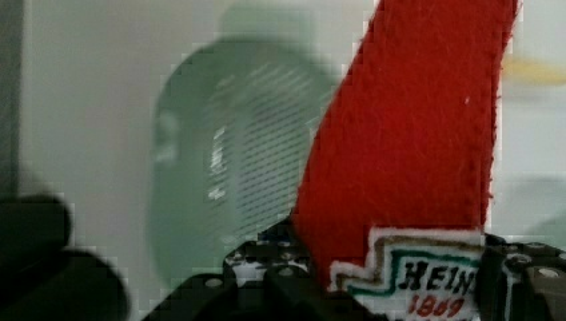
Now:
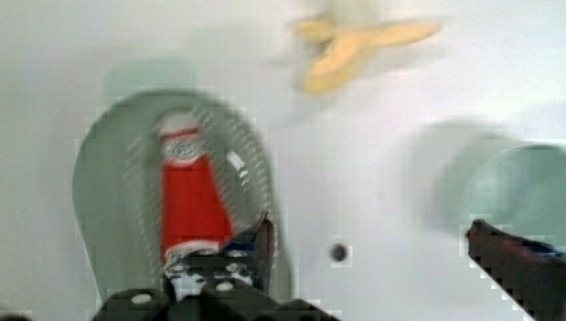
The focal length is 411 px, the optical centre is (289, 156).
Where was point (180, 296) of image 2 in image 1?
on the gripper
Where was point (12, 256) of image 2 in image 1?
out of view
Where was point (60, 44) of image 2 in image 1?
out of view
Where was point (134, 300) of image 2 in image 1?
on the gripper
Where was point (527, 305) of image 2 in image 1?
on the gripper
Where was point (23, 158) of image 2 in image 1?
out of view
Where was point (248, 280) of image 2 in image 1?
on the gripper
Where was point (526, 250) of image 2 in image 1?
on the gripper
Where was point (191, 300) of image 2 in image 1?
on the gripper
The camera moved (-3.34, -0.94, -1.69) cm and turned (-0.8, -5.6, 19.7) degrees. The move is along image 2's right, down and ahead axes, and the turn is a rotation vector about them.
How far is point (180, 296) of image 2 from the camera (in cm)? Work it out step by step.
Same point in image 1: it moves with the camera, so can't triangulate
Depth ≈ 10.3 cm
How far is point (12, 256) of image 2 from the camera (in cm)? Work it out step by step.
Same point in image 1: out of view, so can't triangulate
Depth ≈ 37.0 cm
